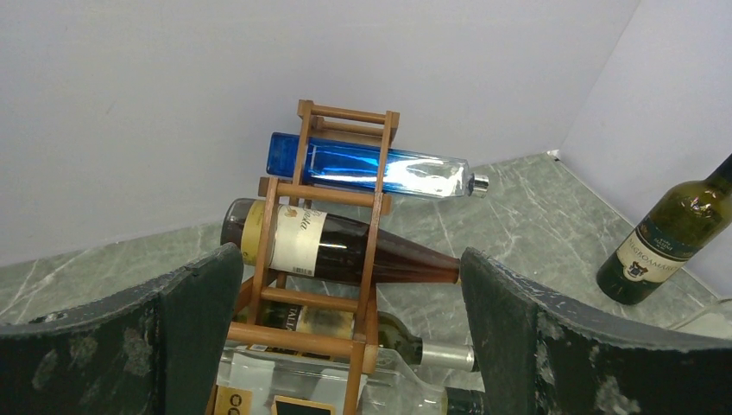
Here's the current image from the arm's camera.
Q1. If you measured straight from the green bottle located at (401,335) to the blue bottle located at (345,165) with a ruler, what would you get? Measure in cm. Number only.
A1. 23.5

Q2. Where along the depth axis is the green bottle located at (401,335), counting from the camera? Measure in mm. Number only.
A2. 408

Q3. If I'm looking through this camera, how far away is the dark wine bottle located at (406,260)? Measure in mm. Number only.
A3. 409

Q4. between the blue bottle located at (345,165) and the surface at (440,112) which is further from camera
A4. surface at (440,112)

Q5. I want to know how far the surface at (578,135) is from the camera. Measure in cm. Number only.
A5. 84.3

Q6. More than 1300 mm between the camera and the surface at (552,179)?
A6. no

